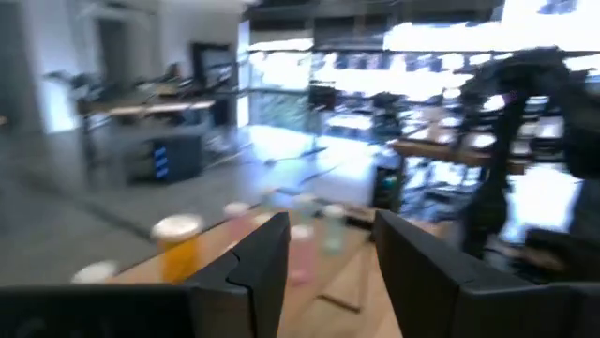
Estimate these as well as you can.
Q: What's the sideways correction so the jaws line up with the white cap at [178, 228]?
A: left by 14.0 cm
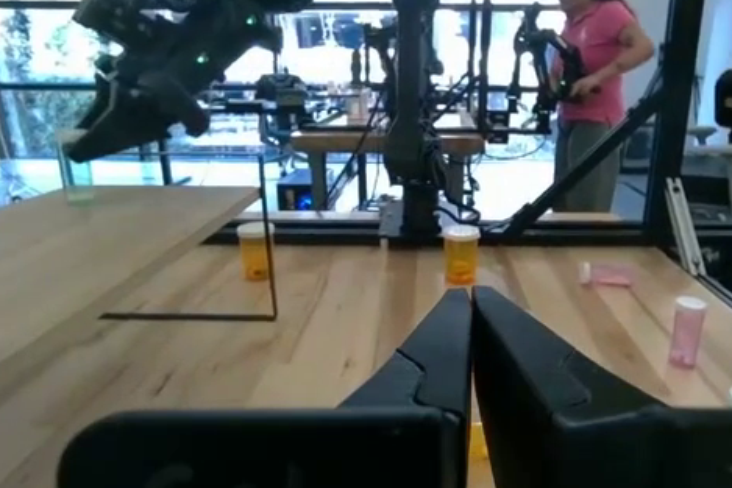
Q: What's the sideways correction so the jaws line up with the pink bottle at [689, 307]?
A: right by 22.5 cm
